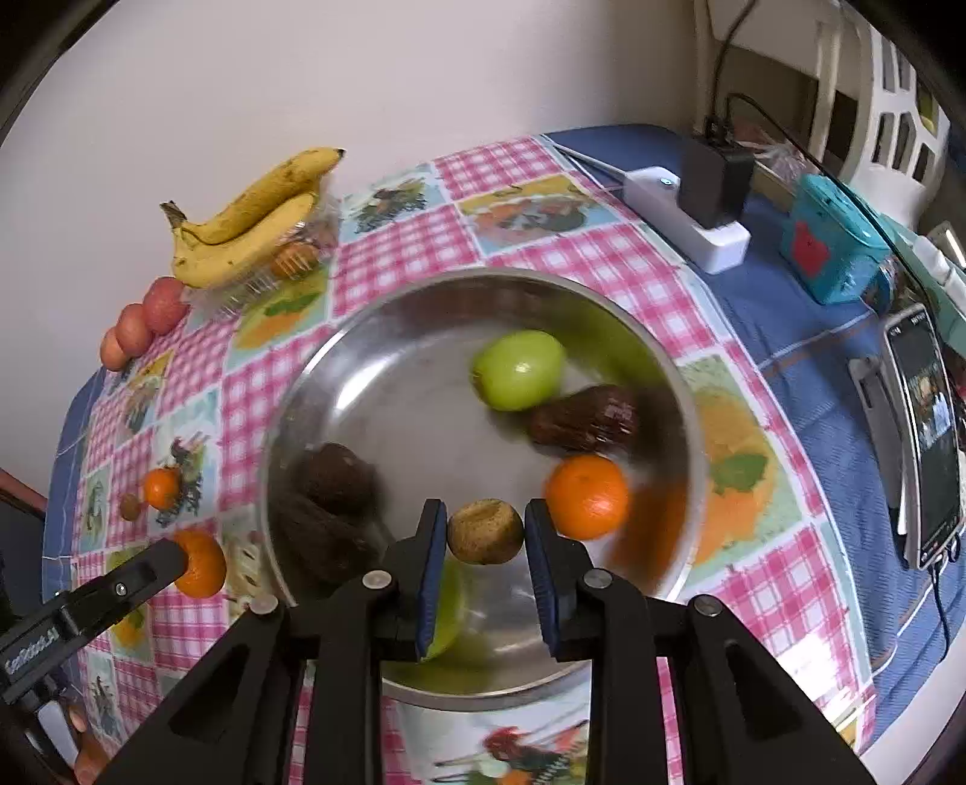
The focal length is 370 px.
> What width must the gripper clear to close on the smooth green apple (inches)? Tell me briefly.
Width-wise, the smooth green apple comes in at 2.0 inches.
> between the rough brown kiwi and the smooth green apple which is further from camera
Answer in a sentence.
In this photo, of the rough brown kiwi and the smooth green apple, the more distant one is the smooth green apple.
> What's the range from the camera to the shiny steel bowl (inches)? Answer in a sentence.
From where the picture was taken, the shiny steel bowl is about 8.7 inches away.
